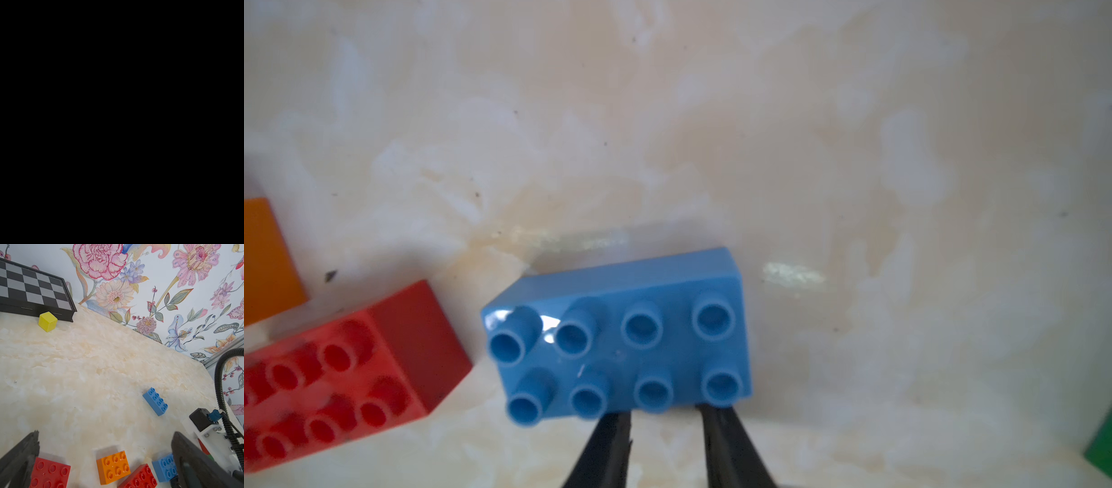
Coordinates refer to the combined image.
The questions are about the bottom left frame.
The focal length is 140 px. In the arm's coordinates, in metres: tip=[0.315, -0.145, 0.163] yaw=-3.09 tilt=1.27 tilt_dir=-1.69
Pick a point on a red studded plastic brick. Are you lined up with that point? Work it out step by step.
Red studded plastic brick: pixel (49, 473)
Where the gripper would land if lowered straight down: (57, 469)
Error right in the image: about -0.009 m
Error up in the image: about -0.004 m
Image right, in the arm's axes = (cos(yaw), sin(yaw)) = (cos(-3.09), sin(-3.09)) = (-0.999, -0.052)
Image up, in the arm's axes = (-sin(yaw), cos(yaw)) = (0.052, -0.999)
Move = error right * image right + error up * image up = -0.009 * (-0.999, -0.052) + (-0.004) * (0.052, -0.999) = (0.009, 0.004) m
Goal = tip + move = (0.315, -0.145) + (0.009, 0.004) = (0.324, -0.141) m
Length of the move = sqrt(0.009^2 + 0.004^2) = 0.010 m
Lined up (within 0.02 m)? 0.010 < 0.02, so yes
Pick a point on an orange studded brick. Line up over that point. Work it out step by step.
Orange studded brick: pixel (113, 465)
Where the gripper would land if lowered straight down: (57, 469)
Error right in the image: about 0.085 m
Error up in the image: about 0.011 m
Image right, in the arm's axes = (cos(yaw), sin(yaw)) = (cos(-3.09), sin(-3.09)) = (-0.999, -0.052)
Image up, in the arm's axes = (-sin(yaw), cos(yaw)) = (0.052, -0.999)
Move = error right * image right + error up * image up = 0.085 * (-0.999, -0.052) + 0.011 * (0.052, -0.999) = (-0.084, -0.015) m
Goal = tip + move = (0.315, -0.145) + (-0.084, -0.015) = (0.231, -0.160) m
Length of the move = sqrt((-0.084)^2 + (-0.015)^2) = 0.085 m
Lined up to begin with (within 0.02 m)? 0.085 >= 0.02, so no
